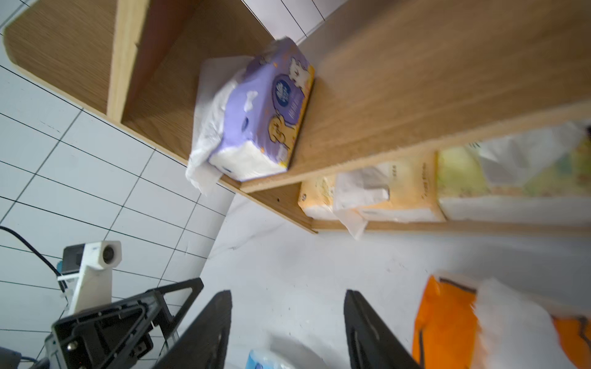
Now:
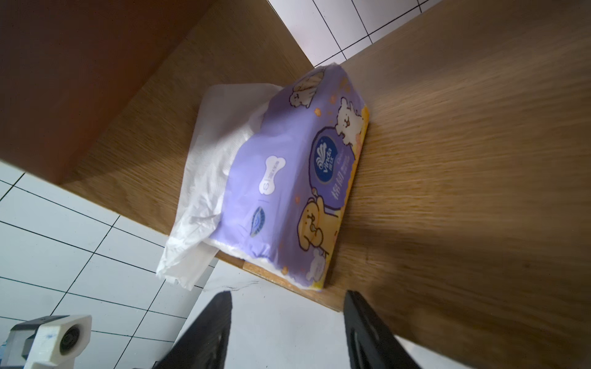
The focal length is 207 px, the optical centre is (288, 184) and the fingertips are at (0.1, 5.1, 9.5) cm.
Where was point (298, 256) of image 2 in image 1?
[269, 143]
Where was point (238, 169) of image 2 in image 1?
[232, 104]
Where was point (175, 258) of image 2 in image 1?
[197, 160]
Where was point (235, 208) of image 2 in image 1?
[231, 125]
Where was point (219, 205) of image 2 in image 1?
[221, 128]
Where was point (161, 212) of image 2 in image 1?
[181, 145]
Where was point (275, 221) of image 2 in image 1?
[254, 121]
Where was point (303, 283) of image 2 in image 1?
[274, 161]
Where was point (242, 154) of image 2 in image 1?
[232, 95]
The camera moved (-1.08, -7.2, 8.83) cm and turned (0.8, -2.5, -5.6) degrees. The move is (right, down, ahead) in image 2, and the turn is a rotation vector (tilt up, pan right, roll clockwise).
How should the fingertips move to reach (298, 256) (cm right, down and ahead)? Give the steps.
Same point in image 1: (269, 143)
Lens distortion: small, but non-square pixels can throw off triangulation
Estimated depth ≈ 11.0 cm
Right of the camera ≈ 0.5 cm
Down from the camera ≈ 3.5 cm
Offset = (right, down, depth) − fingertips = (0.5, 3.5, 11.0) − (0.1, 5.1, 9.5) = (0.4, -1.6, 1.5) cm
Would the fingertips close on that exact spot? no
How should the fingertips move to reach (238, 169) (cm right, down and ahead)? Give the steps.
Same point in image 1: (232, 104)
Lens distortion: small, but non-square pixels can throw off triangulation
Estimated depth ≈ 13.4 cm
Right of the camera = (x − centre x) × depth / focal length = (238 − 288) × 13.4 / 207 = -3.2 cm
Down from the camera = (y − centre y) × depth / focal length = (169 − 184) × 13.4 / 207 = -1.0 cm
Offset = (right, down, depth) − fingertips = (-3.2, -1.0, 13.4) − (0.1, 5.1, 9.5) = (-3.3, -6.1, 3.9) cm
Would the fingertips close on that exact spot? no
